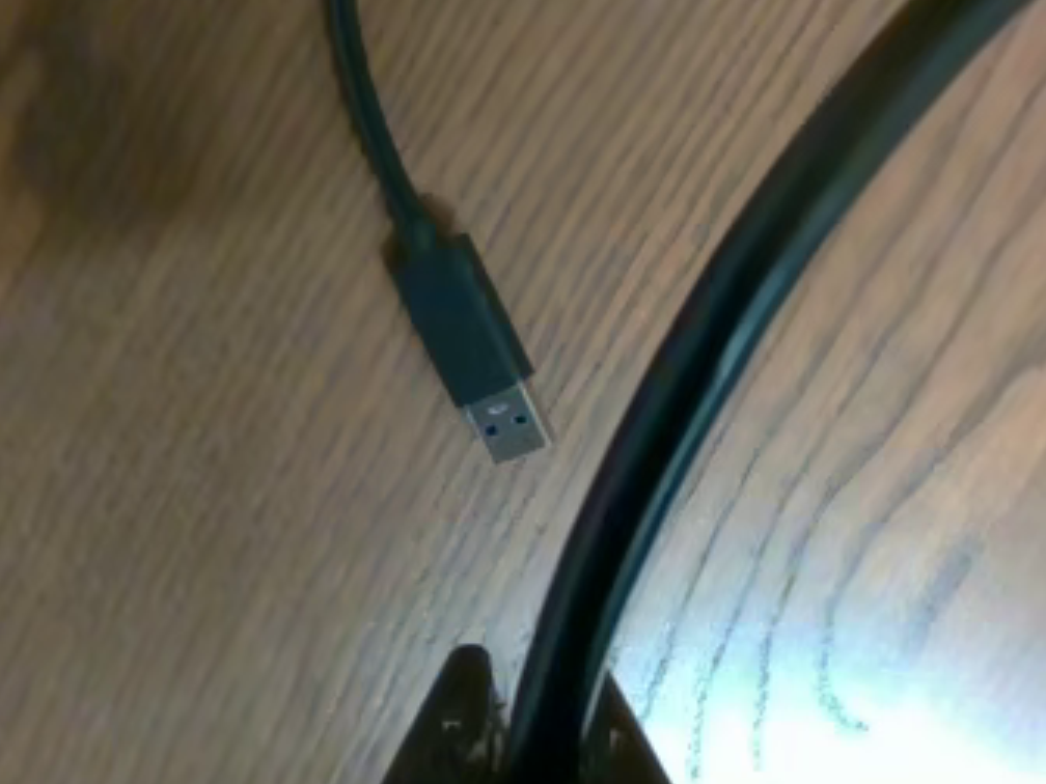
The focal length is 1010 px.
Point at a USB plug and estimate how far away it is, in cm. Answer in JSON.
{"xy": [452, 303], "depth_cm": 18.0}
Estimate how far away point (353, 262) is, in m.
0.180
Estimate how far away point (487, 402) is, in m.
0.183
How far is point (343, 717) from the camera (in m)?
0.187
